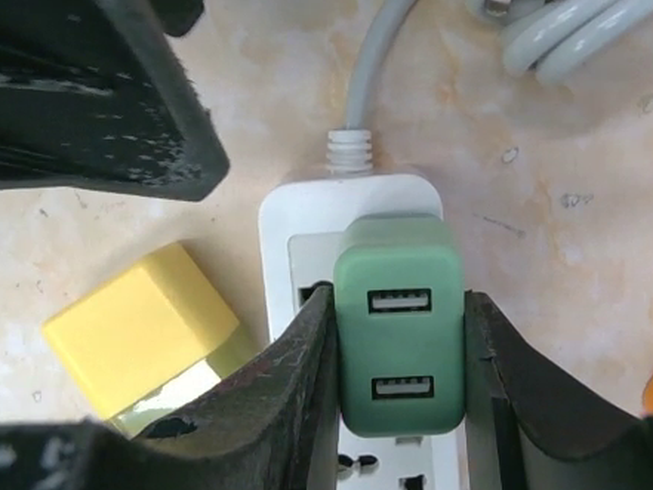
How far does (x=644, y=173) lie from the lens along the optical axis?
0.621 ft

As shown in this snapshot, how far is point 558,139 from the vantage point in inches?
7.46

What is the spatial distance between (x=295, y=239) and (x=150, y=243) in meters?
0.057

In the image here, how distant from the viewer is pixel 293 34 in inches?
7.50

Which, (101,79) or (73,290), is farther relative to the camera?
(73,290)

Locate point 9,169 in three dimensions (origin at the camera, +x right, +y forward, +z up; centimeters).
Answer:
(-5.1, 11.3, 1.3)

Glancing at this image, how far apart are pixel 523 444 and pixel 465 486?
135mm

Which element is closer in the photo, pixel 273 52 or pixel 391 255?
pixel 391 255

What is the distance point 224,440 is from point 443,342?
0.063m

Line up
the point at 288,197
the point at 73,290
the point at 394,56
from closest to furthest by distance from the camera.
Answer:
the point at 288,197 < the point at 394,56 < the point at 73,290

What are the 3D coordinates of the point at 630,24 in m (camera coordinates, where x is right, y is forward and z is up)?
(0.071, 0.140, 0.052)

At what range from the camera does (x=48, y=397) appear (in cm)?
21.7

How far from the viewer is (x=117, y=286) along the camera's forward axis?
0.181 meters

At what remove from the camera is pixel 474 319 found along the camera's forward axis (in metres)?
0.120

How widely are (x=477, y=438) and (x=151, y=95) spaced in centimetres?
7.5

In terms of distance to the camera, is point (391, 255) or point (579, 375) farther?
point (579, 375)

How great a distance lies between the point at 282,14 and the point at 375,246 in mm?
96

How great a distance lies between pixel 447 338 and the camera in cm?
12.4

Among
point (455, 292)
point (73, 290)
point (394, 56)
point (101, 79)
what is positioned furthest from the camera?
point (73, 290)

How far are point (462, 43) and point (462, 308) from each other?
0.320ft

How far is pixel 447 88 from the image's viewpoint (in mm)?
189

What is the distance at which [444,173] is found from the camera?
19.4 centimetres

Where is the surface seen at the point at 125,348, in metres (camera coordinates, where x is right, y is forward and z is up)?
(-0.053, 0.183, -0.028)
